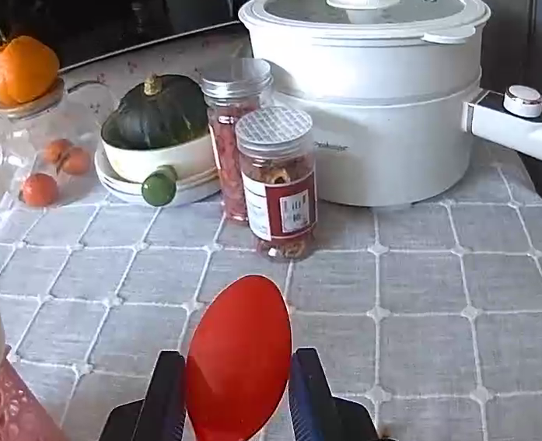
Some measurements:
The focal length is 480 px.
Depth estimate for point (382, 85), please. 35.5 cm
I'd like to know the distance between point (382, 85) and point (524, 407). 25.4 cm
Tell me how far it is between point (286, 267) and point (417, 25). 22.3 cm
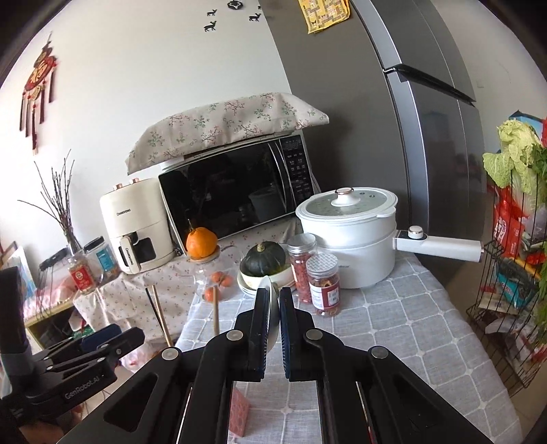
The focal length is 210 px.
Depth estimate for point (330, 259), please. 36.8 cm
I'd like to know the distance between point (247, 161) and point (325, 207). 27.4 cm
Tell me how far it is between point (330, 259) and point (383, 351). 30.8 cm
